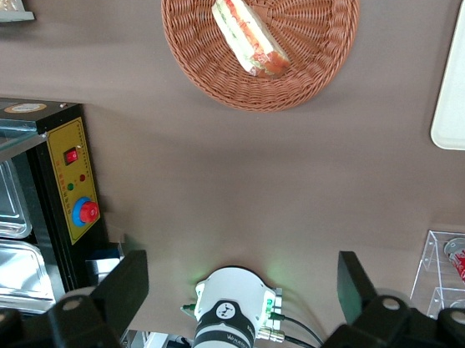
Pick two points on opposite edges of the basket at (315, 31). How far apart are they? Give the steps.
True span: about 28.7 cm
Edge pixels: (164, 29), (356, 29)
Span in pixels = 356 - 164 = 192 px
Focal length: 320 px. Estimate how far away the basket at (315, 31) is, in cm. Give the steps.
Distance from the camera = focal length * true span / span in pixels = 320 * 28.7 / 192 = 47.8 cm
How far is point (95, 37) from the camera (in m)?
0.56
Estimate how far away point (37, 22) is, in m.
0.56
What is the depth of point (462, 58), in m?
0.52
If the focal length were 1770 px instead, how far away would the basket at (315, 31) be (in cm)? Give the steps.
Distance from the camera = focal length * true span / span in pixels = 1770 * 28.7 / 192 = 264.6 cm
